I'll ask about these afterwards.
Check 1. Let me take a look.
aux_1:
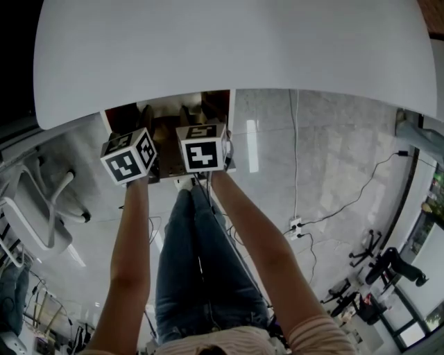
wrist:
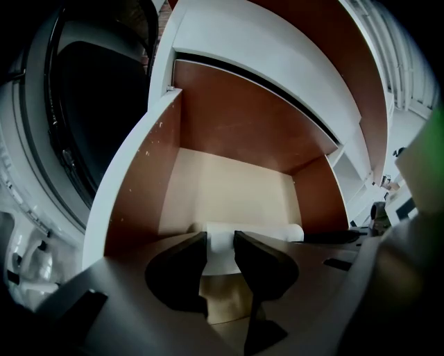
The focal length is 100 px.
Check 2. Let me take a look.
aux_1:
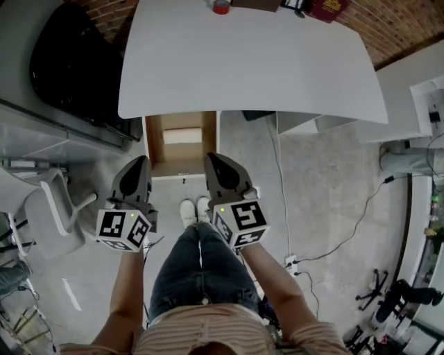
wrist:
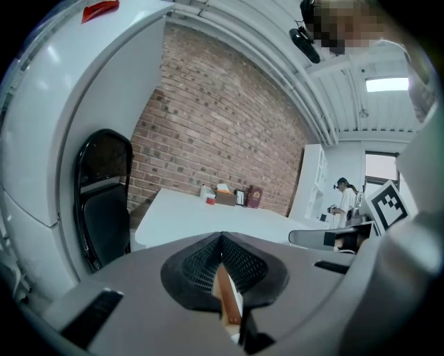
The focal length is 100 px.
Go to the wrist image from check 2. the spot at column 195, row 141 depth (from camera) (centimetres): 79.8
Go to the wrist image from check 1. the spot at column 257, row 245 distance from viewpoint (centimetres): 6.6
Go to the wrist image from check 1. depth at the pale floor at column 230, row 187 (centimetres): 16.7
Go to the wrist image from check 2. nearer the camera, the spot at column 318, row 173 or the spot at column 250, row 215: spot at column 250, row 215
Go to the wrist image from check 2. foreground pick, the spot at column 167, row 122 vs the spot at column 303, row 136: spot at column 167, row 122
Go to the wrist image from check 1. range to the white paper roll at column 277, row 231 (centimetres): 12.5
